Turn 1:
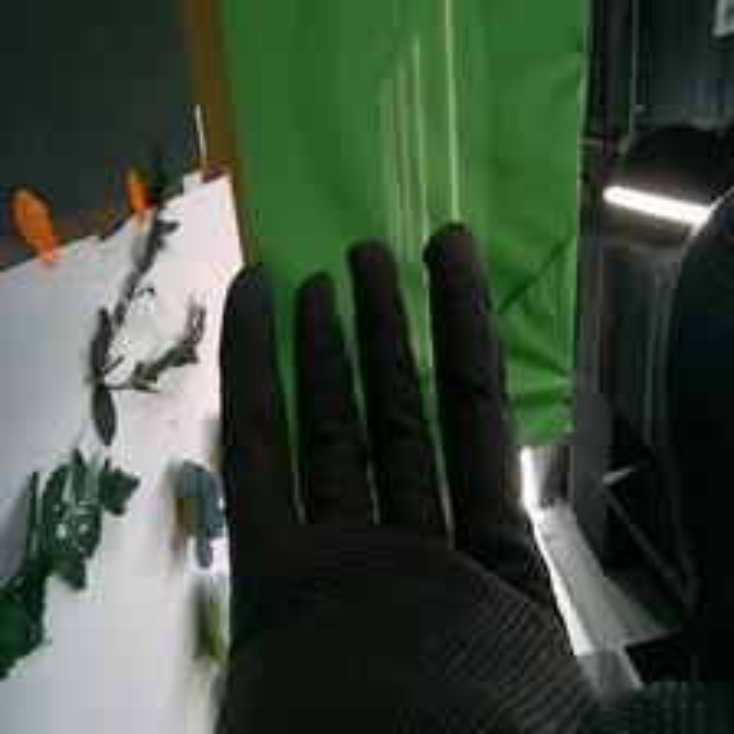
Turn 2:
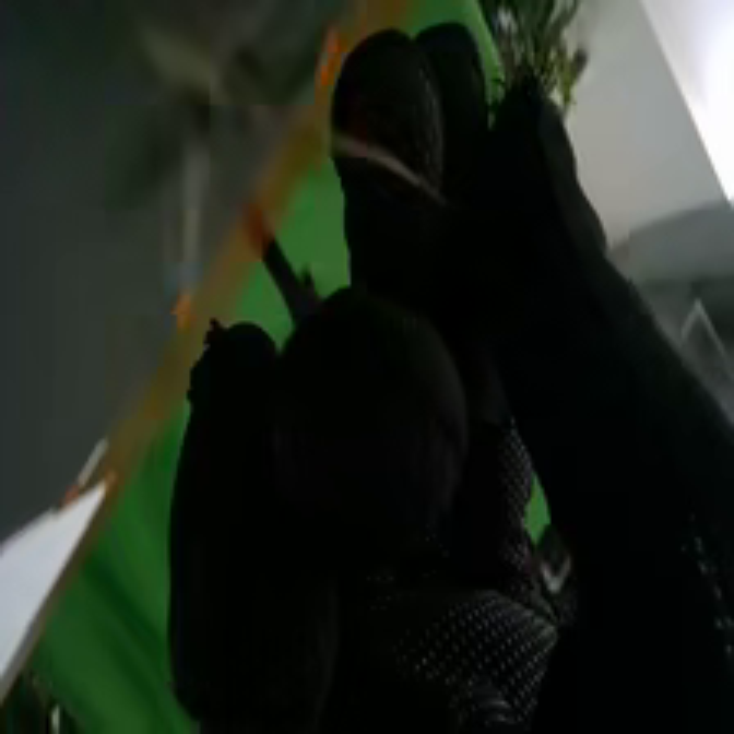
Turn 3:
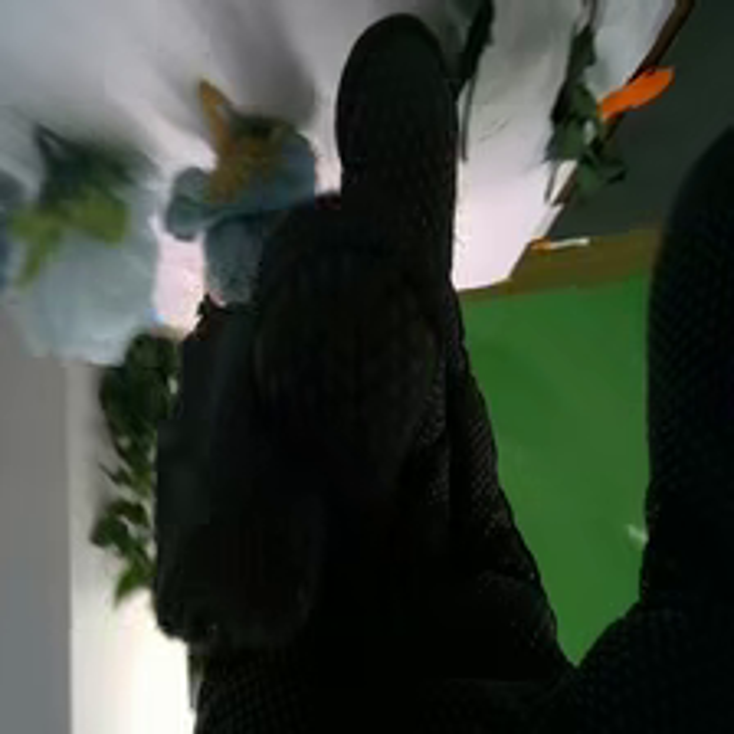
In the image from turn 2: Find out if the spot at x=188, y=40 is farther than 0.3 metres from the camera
Nope

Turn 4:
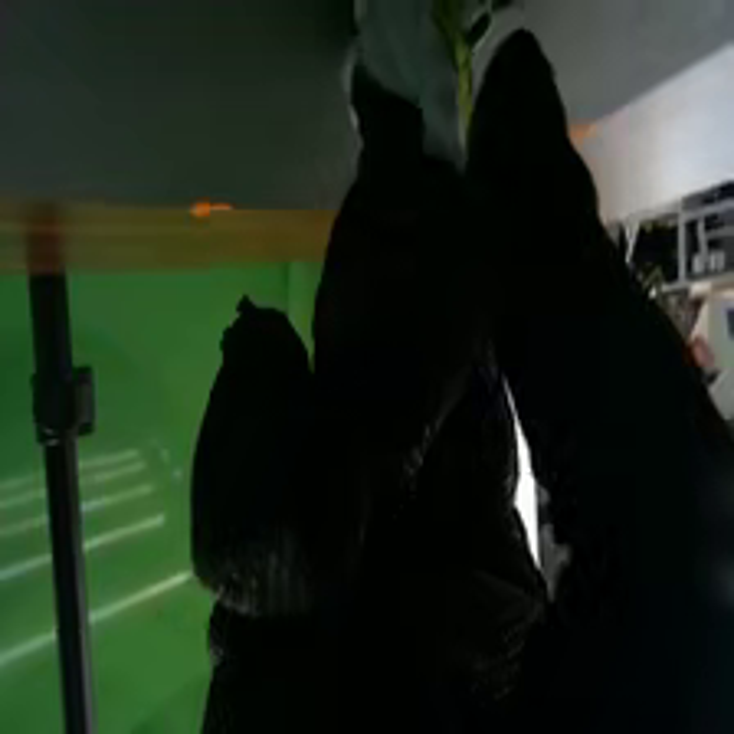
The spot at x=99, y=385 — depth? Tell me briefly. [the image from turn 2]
Close to 0.230 metres.

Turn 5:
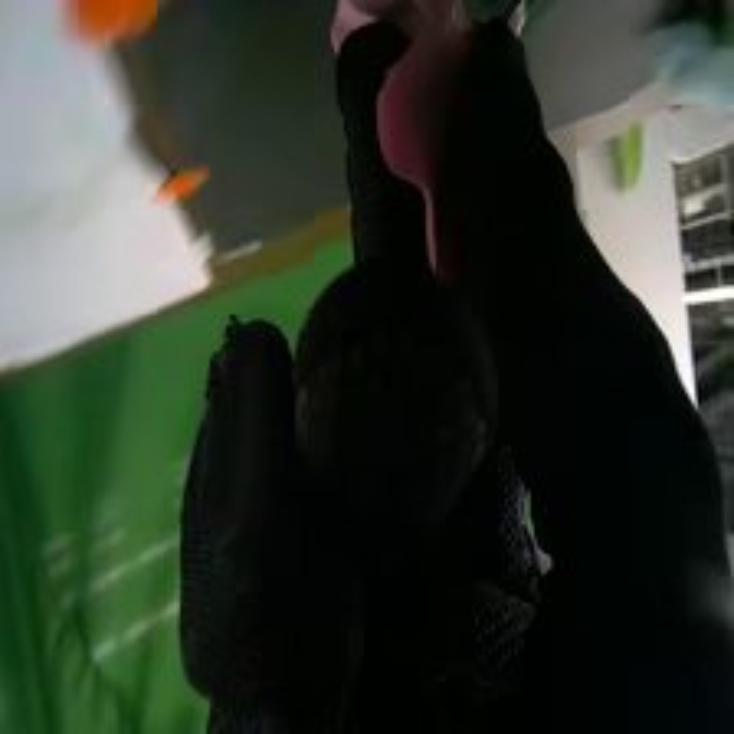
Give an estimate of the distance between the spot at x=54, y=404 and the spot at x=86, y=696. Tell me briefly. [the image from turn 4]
Around 0.133 metres, point to point.

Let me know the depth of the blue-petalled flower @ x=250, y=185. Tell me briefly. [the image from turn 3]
Maybe 0.109 metres.

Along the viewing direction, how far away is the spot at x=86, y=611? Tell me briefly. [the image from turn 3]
It's roughly 2.494 metres from the lens.

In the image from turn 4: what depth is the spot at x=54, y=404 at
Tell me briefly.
Close to 0.278 metres.

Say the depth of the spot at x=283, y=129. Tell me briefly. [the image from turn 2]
That's 0.290 metres.

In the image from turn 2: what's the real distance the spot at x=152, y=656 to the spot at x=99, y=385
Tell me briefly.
About 1.235 metres apart.

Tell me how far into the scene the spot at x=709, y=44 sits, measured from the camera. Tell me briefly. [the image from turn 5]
0.209 metres.

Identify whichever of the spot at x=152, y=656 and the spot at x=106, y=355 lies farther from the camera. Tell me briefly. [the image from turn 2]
The spot at x=152, y=656 is the more distant one.

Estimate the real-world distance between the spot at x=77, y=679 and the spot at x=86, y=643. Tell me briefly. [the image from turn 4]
It comes to 0.015 metres.

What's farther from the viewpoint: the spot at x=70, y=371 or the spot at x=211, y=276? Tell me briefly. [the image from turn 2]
The spot at x=211, y=276 is more distant.

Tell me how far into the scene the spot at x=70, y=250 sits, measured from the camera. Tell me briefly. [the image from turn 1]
It's 0.202 metres away.

